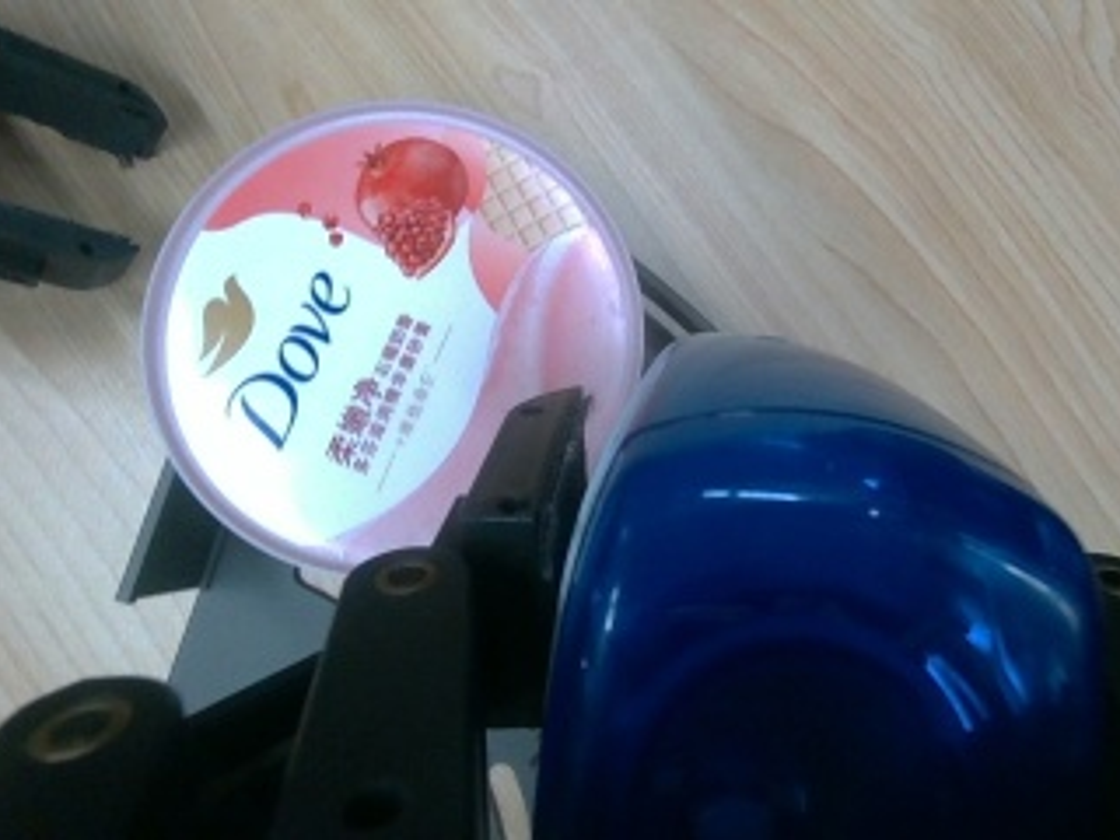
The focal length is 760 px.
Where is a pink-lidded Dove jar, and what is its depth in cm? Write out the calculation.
Pixel: (386, 330)
Opposite edges: (161, 426), (608, 217)
Span in pixels = √((608 − 161)² + (426 − 217)²) = 493 px
True span ≈ 9.5 cm
Depth = focal length × true span ÷ span in pixels = 760 × 9.5 ÷ 493 = 14.6 cm
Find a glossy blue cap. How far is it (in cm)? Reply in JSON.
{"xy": [817, 603], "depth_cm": 6.5}
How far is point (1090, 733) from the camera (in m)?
0.063
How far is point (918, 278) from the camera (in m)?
0.236
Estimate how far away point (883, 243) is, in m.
0.236
